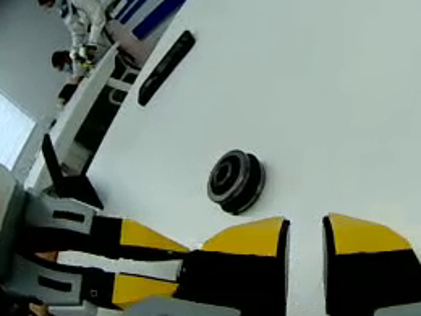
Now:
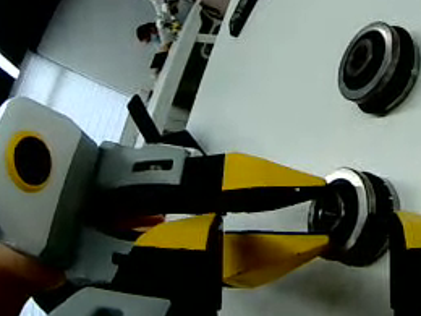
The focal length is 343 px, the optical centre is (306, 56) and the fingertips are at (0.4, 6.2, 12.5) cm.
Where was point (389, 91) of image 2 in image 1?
[237, 201]
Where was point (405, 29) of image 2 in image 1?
[257, 159]
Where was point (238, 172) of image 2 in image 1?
[131, 234]
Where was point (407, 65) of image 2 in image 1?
[253, 186]
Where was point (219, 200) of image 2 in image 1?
[116, 249]
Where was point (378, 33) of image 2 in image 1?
[237, 158]
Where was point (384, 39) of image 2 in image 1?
[240, 164]
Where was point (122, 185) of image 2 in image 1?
[44, 226]
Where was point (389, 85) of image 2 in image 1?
[238, 197]
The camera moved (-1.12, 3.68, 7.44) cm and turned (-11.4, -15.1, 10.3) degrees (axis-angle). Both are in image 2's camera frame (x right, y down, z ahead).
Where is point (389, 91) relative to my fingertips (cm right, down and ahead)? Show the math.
In image 1: (237, 201)
Lens distortion: too large to triangulate
Depth: about 15.1 cm
Right of the camera: about 3.8 cm
Down from the camera: about 1.6 cm
From the fingertips = (right, down, depth) - fingertips = (3.8, 1.6, 15.1) - (0.4, 6.2, 12.5) = (3.4, -4.6, 2.6) cm
Between the fingers? no
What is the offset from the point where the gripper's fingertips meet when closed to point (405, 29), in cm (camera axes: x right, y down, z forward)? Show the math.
In image 1: (257, 159)
Lens distortion: too large to triangulate
Depth: about 16.2 cm
Right of the camera: about 4.9 cm
Down from the camera: about -1.3 cm
From the fingertips = (right, down, depth) - fingertips = (4.9, -1.3, 16.2) - (0.4, 6.2, 12.5) = (4.5, -7.5, 3.7) cm
Between the fingers? no
